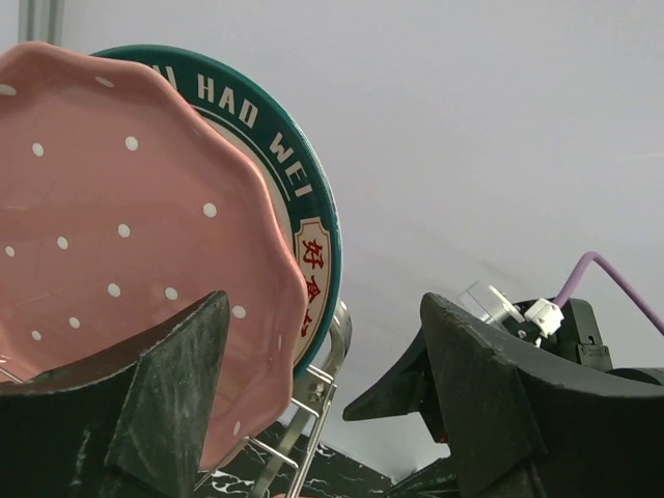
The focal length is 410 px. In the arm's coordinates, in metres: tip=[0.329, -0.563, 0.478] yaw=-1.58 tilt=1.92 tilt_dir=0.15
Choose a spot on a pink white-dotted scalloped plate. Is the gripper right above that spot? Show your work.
Pink white-dotted scalloped plate: pixel (135, 213)
Going straight down, the gripper lands at: (279, 396)
Offset right in the image ≈ -0.087 m
Offset up in the image ≈ 0.044 m
Image right, in the arm's axes = (cos(yaw), sin(yaw)) = (cos(-1.58), sin(-1.58)) = (-0.009, -1.000)
Image up, in the arm's axes = (-sin(yaw), cos(yaw)) = (1.000, -0.009)
Move = offset right × image right + offset up × image up = -0.087 × (-0.009, -1.000) + 0.044 × (1.000, -0.009) = (0.045, 0.087) m
Goal = tip + move = (0.329, -0.563) + (0.045, 0.087) = (0.374, -0.476) m
Distance to move = √(0.045² + 0.087²) = 0.098 m
Lined up (within 0.02 m)? 0.098 ≥ 0.02, so no
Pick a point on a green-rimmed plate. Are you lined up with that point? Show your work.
Green-rimmed plate: pixel (233, 104)
Going straight down, the gripper lands at: (279, 396)
Offset right in the image ≈ -0.069 m
Offset up in the image ≈ 0.090 m
Image right, in the arm's axes = (cos(yaw), sin(yaw)) = (cos(-1.58), sin(-1.58)) = (-0.009, -1.000)
Image up, in the arm's axes = (-sin(yaw), cos(yaw)) = (1.000, -0.009)
Move = offset right × image right + offset up × image up = -0.069 × (-0.009, -1.000) + 0.090 × (1.000, -0.009) = (0.091, 0.068) m
Goal = tip + move = (0.329, -0.563) + (0.091, 0.068) = (0.420, -0.495) m
Distance to move = √(0.091² + 0.068²) = 0.114 m
Lined up (within 0.02 m)? 0.114 ≥ 0.02, so no
